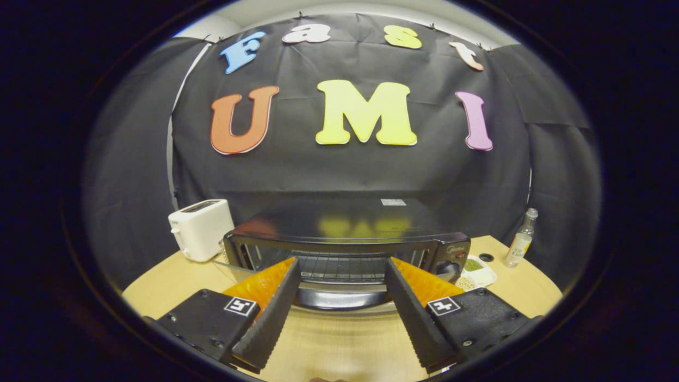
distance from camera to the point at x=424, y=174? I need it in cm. 56.8 cm
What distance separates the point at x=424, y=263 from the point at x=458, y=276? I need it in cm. 6.1 cm
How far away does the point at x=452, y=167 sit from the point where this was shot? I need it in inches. 21.9 in
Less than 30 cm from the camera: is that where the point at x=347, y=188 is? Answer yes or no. No
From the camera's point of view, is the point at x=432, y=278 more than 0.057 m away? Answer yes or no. Yes
